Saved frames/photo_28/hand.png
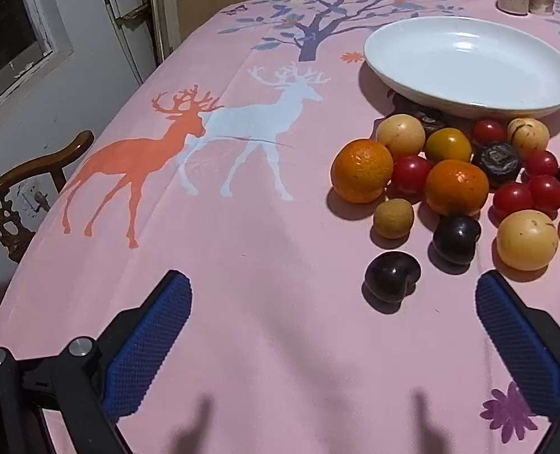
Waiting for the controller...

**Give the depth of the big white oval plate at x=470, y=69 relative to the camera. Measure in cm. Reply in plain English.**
33.3 centimeters from the camera.

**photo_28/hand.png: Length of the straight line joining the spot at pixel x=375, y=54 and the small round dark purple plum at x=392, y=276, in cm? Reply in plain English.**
28.4 centimeters

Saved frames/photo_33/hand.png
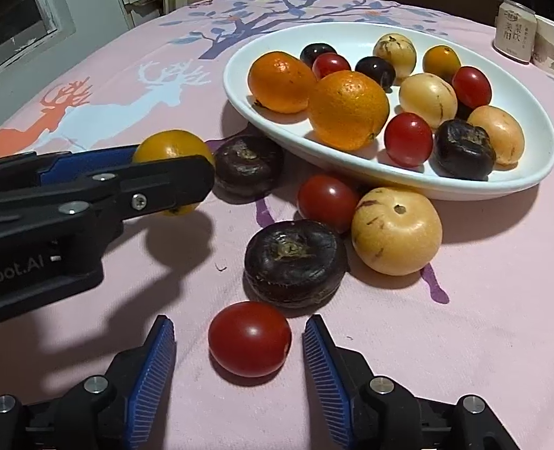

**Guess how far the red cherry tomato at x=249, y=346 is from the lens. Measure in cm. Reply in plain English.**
I'd say 10.4 centimeters.

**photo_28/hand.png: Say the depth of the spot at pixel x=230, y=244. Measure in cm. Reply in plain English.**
Maybe 25.2 centimeters.

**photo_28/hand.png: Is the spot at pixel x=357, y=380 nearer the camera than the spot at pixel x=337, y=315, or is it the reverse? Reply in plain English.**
The spot at pixel x=357, y=380 is the nearer one.

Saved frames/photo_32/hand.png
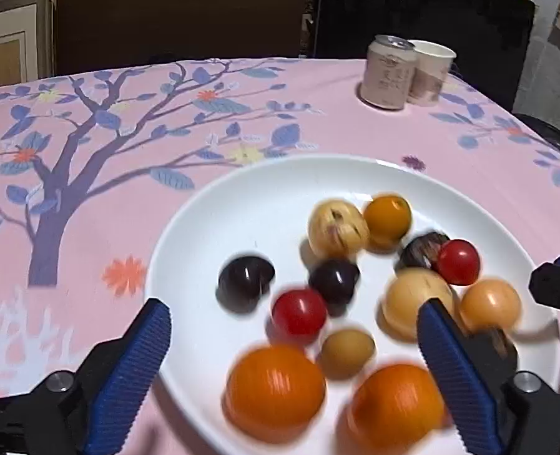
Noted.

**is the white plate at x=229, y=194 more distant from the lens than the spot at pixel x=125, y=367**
yes

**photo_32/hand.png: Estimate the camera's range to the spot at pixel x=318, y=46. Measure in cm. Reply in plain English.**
The spot at pixel x=318, y=46 sits about 116.8 centimeters away.

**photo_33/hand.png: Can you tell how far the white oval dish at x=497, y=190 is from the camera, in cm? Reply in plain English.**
12.8 centimeters, roughly.

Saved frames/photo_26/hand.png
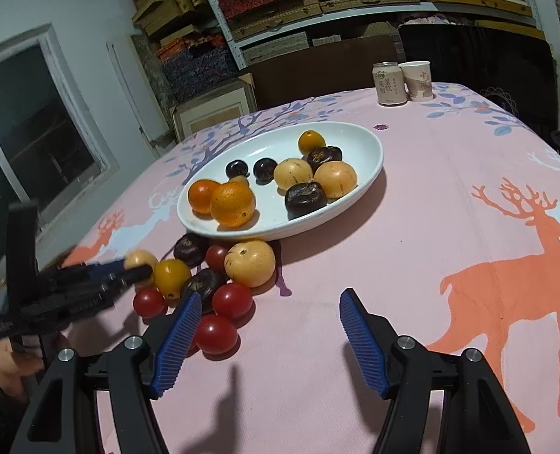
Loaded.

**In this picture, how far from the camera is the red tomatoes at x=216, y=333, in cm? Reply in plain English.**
It's about 15.3 centimeters away.

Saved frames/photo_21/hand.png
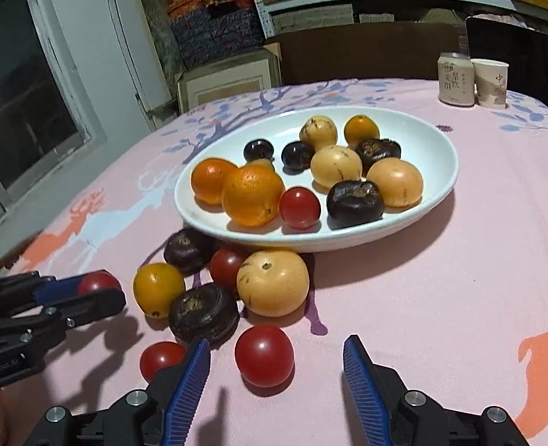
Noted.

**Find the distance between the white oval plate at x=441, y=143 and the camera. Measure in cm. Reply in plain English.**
The depth is 22.9 centimeters.

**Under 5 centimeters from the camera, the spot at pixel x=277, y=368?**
no

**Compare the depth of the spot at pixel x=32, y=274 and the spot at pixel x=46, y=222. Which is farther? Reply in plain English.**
I think the spot at pixel x=46, y=222.

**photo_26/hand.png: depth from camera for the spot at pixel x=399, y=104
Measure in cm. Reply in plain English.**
43.6 centimeters, roughly.

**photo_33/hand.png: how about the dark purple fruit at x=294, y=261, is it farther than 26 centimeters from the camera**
no

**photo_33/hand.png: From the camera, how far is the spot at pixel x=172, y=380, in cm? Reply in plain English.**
It's 11.7 centimeters away.

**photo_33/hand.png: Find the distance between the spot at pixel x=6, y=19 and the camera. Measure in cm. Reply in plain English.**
About 76.3 centimeters from the camera.

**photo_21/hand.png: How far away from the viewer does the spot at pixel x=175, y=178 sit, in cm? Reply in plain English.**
37.9 centimeters or so.

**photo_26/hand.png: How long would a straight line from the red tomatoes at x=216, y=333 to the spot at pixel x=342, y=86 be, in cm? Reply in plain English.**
They're about 135.9 centimeters apart.

